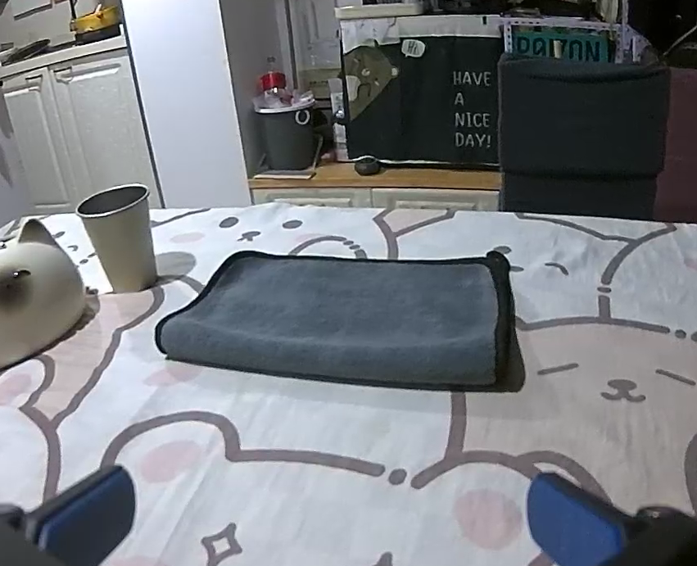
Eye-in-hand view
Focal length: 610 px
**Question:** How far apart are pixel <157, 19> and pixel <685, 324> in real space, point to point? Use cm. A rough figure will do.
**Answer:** Around 225 centimeters

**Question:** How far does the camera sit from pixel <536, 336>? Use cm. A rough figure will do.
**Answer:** Around 51 centimeters

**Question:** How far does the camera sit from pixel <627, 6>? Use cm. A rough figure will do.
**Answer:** Around 173 centimeters

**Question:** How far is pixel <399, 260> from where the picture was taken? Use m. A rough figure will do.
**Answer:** Around 0.66 meters

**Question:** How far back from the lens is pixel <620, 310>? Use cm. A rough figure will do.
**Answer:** Around 54 centimeters

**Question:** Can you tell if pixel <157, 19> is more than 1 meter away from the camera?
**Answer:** Yes

